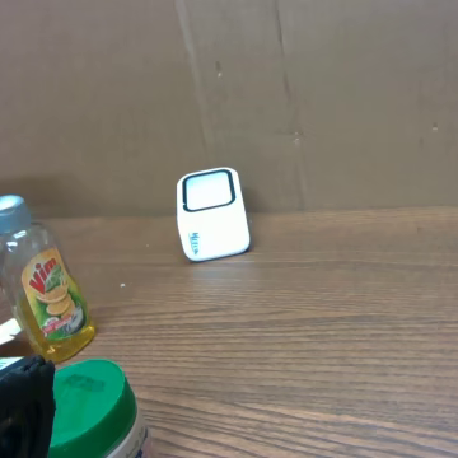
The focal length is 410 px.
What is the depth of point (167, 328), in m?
0.43
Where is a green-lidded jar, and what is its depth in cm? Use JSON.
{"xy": [101, 430], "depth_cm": 22.6}
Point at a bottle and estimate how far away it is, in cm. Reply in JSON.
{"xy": [38, 285], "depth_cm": 37.8}
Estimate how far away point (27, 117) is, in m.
0.75
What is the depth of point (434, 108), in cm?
53.5
